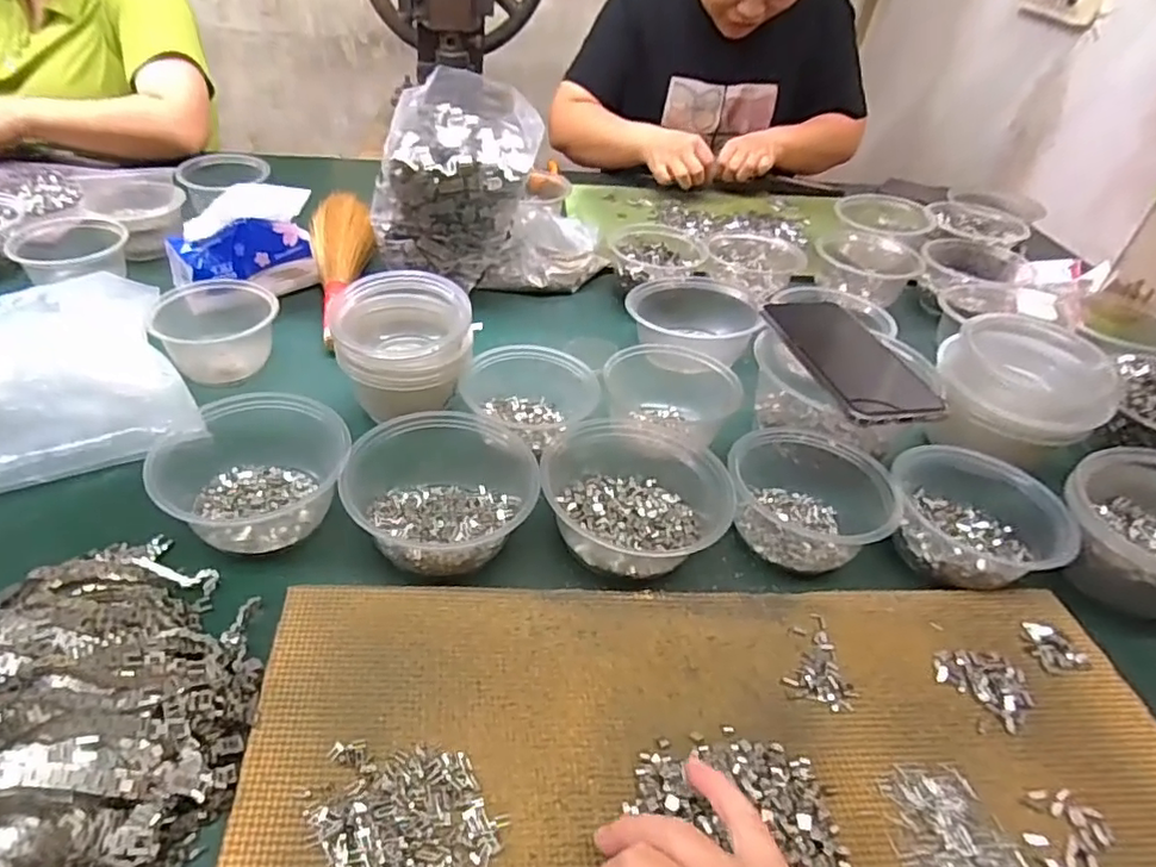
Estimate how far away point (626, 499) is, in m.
0.470
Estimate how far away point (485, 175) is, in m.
0.694
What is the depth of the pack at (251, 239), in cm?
72.5
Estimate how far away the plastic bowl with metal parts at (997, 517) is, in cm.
48.6
